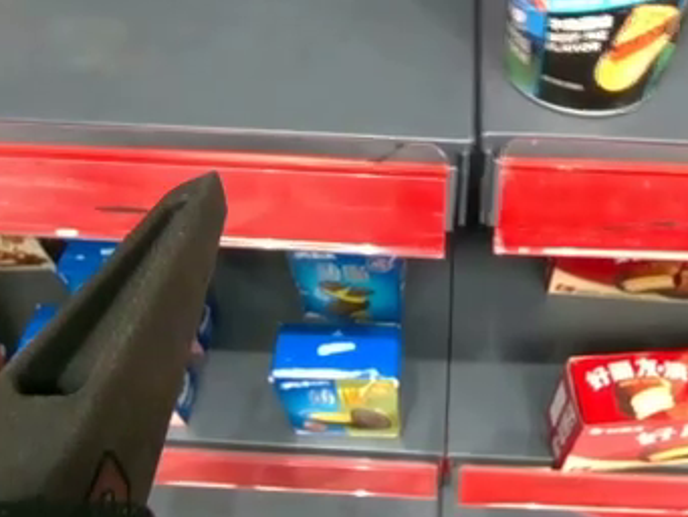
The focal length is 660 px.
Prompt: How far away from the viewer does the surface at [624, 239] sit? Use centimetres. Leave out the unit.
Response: 24.2

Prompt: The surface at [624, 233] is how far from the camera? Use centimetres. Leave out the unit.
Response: 24.1

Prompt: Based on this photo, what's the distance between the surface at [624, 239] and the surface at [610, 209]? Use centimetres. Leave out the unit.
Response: 1.4

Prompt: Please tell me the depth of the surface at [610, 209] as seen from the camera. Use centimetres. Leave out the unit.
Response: 23.7

